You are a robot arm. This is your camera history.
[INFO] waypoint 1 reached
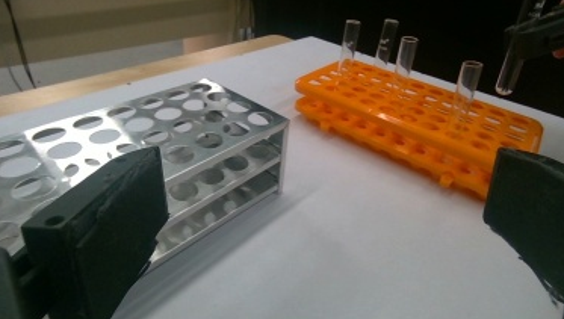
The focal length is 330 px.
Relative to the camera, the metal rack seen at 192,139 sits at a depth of 8.5in.
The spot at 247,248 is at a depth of 9.5in.
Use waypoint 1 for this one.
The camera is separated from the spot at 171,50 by 89.8in.
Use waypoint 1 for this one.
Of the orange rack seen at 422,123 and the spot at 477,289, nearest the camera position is the spot at 477,289.
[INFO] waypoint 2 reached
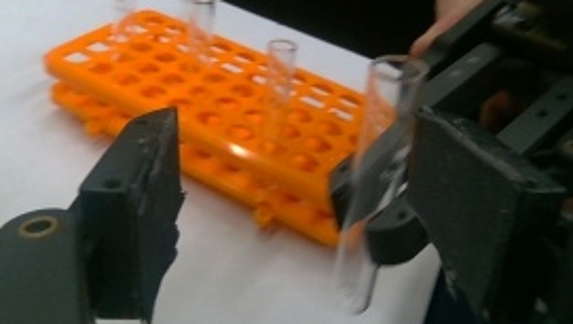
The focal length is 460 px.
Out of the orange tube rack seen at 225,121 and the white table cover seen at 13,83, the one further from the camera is the white table cover.
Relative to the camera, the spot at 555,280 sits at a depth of 2.8in.
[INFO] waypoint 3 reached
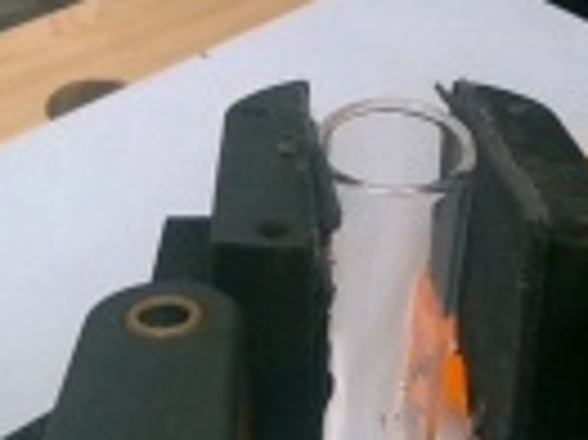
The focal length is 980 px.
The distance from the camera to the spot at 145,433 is 2.4in.
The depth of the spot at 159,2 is 21.7in.
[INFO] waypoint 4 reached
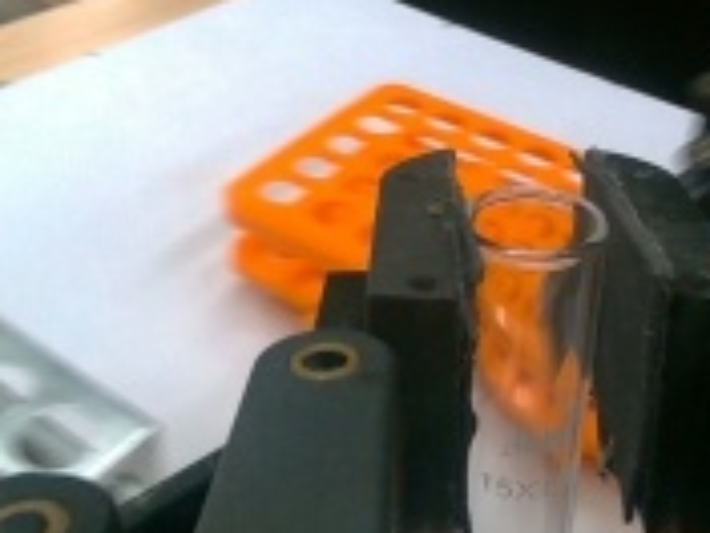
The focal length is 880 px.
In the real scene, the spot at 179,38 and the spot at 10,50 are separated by 4.3in, point to point.
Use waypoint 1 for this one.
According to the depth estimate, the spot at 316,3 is 54.9in from the camera.
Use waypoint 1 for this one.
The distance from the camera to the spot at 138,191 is 3.0in.
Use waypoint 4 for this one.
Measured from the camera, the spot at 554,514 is 3.8in away.
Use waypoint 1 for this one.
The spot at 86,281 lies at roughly 2.3in from the camera.
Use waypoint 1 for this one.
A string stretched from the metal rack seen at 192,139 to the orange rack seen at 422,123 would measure 8.7in.
